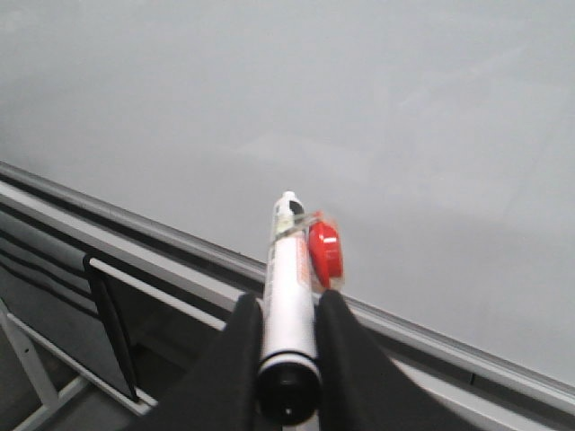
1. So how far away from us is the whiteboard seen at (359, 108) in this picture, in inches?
9.8 in
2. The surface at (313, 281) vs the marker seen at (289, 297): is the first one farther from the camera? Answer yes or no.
Yes
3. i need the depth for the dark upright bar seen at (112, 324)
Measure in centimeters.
62.6 cm
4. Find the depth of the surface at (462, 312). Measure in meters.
0.274 m
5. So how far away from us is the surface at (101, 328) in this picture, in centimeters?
63.2 cm
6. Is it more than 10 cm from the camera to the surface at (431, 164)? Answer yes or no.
Yes
